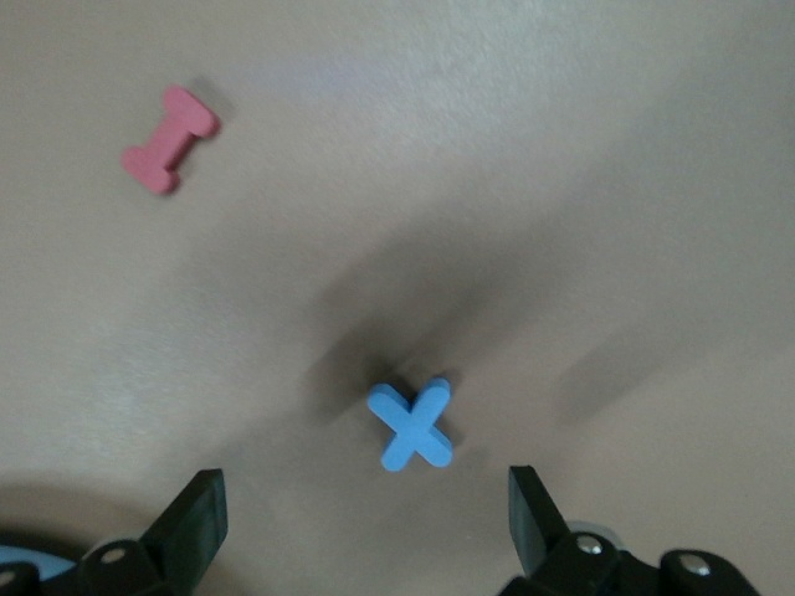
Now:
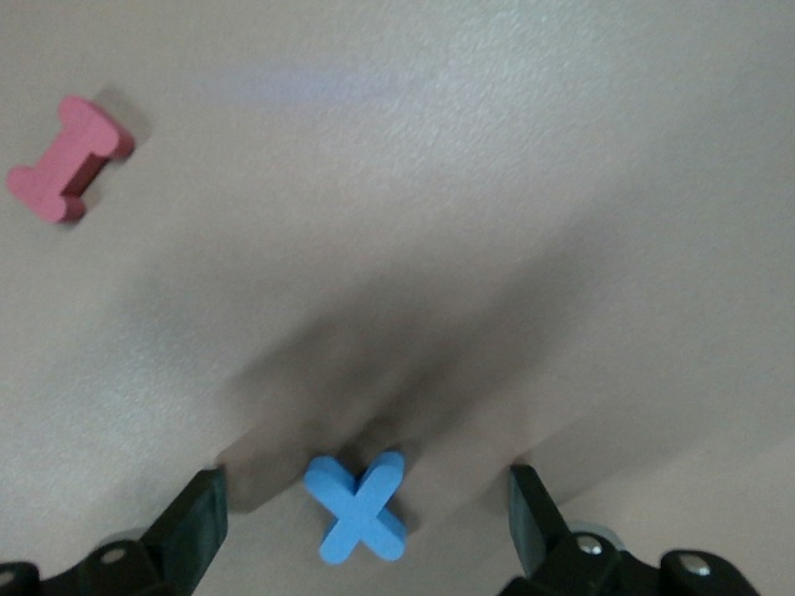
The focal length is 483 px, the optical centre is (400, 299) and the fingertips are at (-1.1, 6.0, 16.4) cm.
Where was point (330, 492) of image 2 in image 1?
[389, 411]
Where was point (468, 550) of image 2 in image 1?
[506, 457]
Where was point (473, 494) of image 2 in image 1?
[509, 411]
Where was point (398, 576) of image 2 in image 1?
[448, 481]
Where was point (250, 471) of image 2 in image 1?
[320, 394]
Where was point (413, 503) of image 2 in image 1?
[459, 419]
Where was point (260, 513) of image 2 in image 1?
[331, 427]
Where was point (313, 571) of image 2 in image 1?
[377, 478]
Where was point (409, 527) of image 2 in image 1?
[456, 438]
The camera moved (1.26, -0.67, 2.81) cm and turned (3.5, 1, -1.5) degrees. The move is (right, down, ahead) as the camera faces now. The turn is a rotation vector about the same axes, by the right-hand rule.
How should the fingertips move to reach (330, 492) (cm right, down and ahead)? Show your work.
Match in image 1: (389, 411)
Lens distortion: small
Without the rotation = (389, 411) rotated by (-3.5, -1, 1.5) degrees = (377, 442)
Shift in y = 442 - 492 = -50 px
Pixels from centre = 442 - 299 = 143 px
Depth = (focal length * move down - pixels from centre * move ahead) / shift = (483 * (-0.67) - 143 * 2.81) / (-50) = (-323.61 - 401.83) / (-50) = -725.44 / (-50) = 14.5 cm
Right of the camera = (x - centre x) * depth / focal length = (330 - 400) * 14.5 / 483 = -2.1 cm
Down from the camera = (y - centre y) * depth / focal length = (492 - 299) * 14.5 / 483 = 5.8 cm
From the fingertips = (right, down, depth) - fingertips = (-2.1, 5.8, 14.5) - (-1.1, 6.0, 16.4) = (-1.0, -0.2, -1.9) cm
Would closing now pinch that exact spot? yes
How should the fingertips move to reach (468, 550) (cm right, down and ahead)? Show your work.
Match in image 1: (506, 457)
Lens distortion: small
Without the rotation = (506, 457) rotated by (-3.5, -1, 1.5) degrees = (495, 492)
Shift in y = 492 - 550 = -58 px
Pixels from centre = 492 - 299 = 193 px
Depth = (focal length * move down - pixels from centre * move ahead) / shift = (483 * (-0.67) - 193 * 2.81) / (-58) = (-323.61 - 542.33) / (-58) = -865.94 / (-58) = 14.9 cm
Right of the camera = (x - centre x) * depth / focal length = (468 - 400) * 14.9 / 483 = 2.1 cm
Down from the camera = (y - centre y) * depth / focal length = (550 - 299) * 14.9 / 483 = 7.7 cm
From the fingertips = (right, down, depth) - fingertips = (2.1, 7.7, 14.9) - (-1.1, 6.0, 16.4) = (3.2, 1.7, -1.5) cm
Would closing now pinch that exact spot? maybe
